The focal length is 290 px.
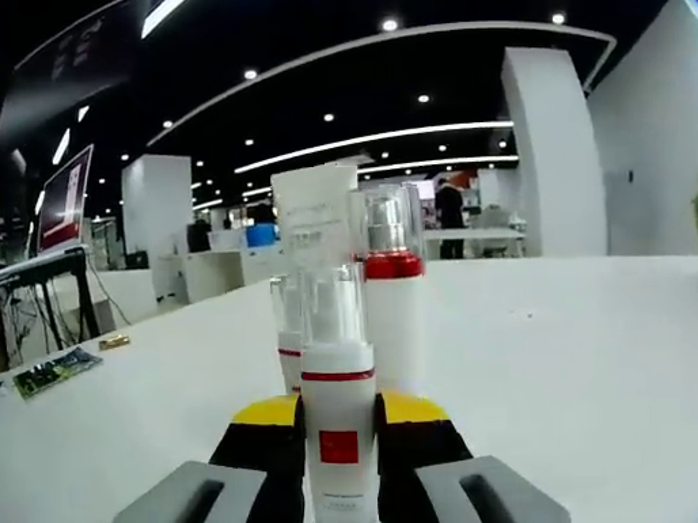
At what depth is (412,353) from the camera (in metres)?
0.15

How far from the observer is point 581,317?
0.33 meters

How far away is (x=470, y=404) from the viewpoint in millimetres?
208

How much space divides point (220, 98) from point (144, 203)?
2108 millimetres

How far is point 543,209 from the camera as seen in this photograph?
2146mm

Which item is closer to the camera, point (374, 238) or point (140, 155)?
point (374, 238)

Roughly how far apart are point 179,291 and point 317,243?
4.42 meters

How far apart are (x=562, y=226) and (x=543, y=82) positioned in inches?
56.14

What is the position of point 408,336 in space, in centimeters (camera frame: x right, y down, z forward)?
(3.1, 3.9, 14.5)

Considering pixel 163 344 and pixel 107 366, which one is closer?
pixel 107 366

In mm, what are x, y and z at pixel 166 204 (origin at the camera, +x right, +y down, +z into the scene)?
(-2919, -944, 3888)

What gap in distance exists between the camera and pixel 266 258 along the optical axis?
2.82m

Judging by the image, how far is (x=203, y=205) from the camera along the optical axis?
4.91 m

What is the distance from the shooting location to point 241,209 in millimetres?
4630

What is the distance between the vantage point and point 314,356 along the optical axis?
94 mm

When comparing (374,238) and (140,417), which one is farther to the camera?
(140,417)

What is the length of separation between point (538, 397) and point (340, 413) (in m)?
0.21

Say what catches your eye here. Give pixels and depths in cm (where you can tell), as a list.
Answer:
- wall screen (64, 200)
- thick white column (550, 154): 203.2 cm
